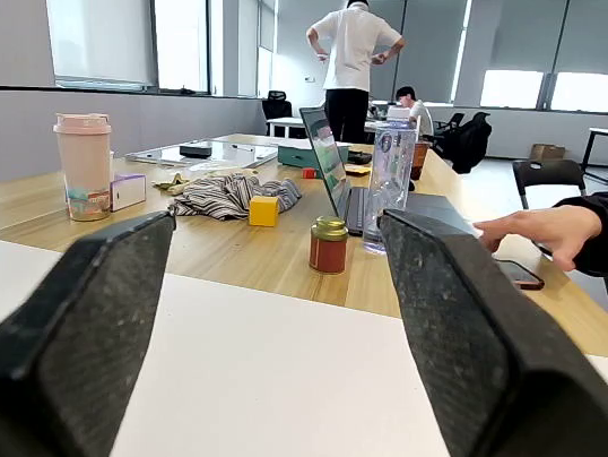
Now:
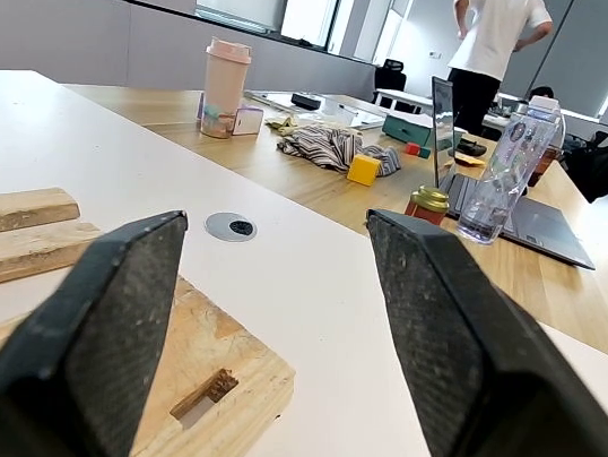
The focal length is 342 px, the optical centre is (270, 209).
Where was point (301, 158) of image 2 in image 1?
[197, 216]
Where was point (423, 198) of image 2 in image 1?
[321, 230]
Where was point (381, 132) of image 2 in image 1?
[277, 164]
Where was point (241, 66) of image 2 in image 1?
[100, 137]
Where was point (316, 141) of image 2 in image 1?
[209, 194]
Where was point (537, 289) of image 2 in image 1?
hidden
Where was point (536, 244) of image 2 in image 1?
hidden
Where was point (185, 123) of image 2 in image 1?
[54, 211]
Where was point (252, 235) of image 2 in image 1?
hidden
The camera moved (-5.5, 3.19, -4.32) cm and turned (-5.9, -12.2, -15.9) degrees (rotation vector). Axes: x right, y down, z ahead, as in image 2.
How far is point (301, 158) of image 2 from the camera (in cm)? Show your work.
Same point in image 1: (197, 216)
Lens distortion: small
With the camera's turn undone = (197, 216) rotated by (5.9, 12.2, 15.9) degrees = (276, 171)
Disparity in x = 276 − 301 = -25 px
Pixels from centre = 276 − 270 = 6 px
Depth = (focal length × move right − pixels from centre × move ahead) ÷ disparity = (342 × (-5.5) − 6 × (-4.32)) ÷ (-25) = (-1881 − (-25.92)) ÷ (-25) = -1855.08 ÷ (-25) = 74.2 cm
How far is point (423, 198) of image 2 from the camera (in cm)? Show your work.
Same point in image 1: (321, 230)
Lens distortion: small
With the camera's turn undone = (321, 230) rotated by (5.9, 12.2, 15.9) degrees = (395, 220)
Disparity in x = 395 − 423 = -28 px
Pixels from centre = 395 − 270 = 125 px
Depth = (focal length × move right − pixels from centre × move ahead) ÷ disparity = (342 × (-5.5) − 125 × (-4.32)) ÷ (-28) = (-1881 − (-540)) ÷ (-28) = -1341 ÷ (-28) = 47.9 cm
